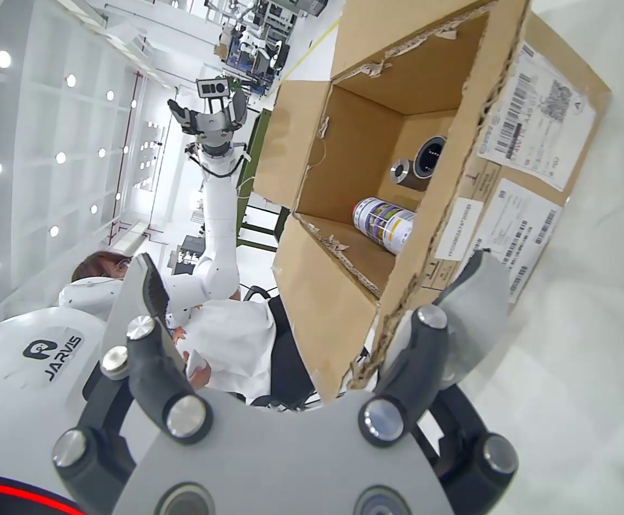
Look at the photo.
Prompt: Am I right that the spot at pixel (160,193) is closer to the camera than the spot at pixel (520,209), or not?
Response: no

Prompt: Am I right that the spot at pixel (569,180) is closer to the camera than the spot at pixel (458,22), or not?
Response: no

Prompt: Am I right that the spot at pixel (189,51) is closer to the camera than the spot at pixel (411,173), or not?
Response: no

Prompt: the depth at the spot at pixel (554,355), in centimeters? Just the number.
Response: 23.5

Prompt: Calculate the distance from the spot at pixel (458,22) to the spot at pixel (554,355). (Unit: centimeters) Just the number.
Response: 29.4

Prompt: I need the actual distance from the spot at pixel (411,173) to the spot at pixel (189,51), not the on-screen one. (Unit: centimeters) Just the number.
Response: 622.1

